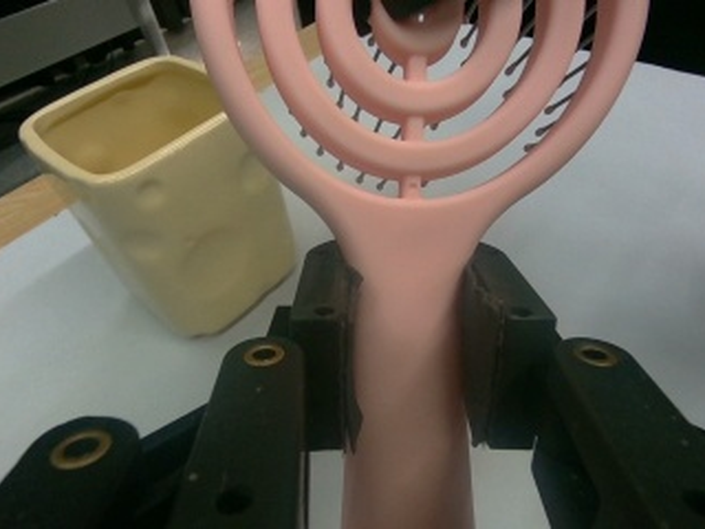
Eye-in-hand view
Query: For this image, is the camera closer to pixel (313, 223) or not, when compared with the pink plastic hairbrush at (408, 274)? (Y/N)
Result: N
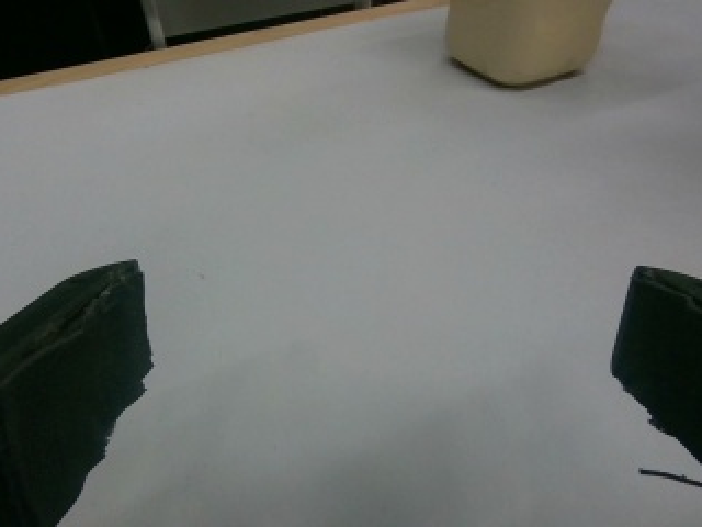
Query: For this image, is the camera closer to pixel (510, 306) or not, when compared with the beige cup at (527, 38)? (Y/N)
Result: Y
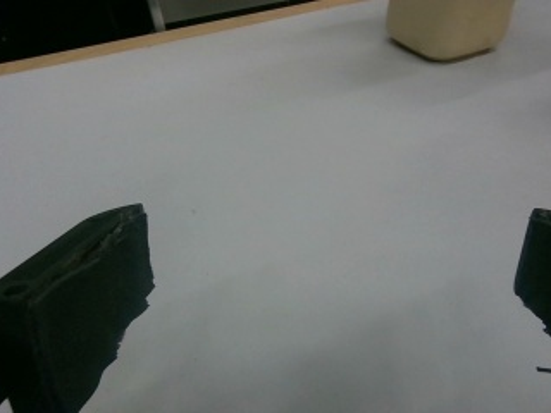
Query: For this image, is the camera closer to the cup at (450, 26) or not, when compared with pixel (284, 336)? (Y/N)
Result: N
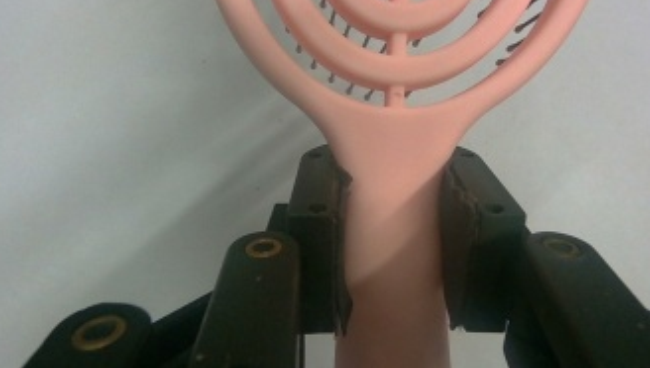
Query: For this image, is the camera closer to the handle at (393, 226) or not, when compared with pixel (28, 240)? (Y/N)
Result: Y
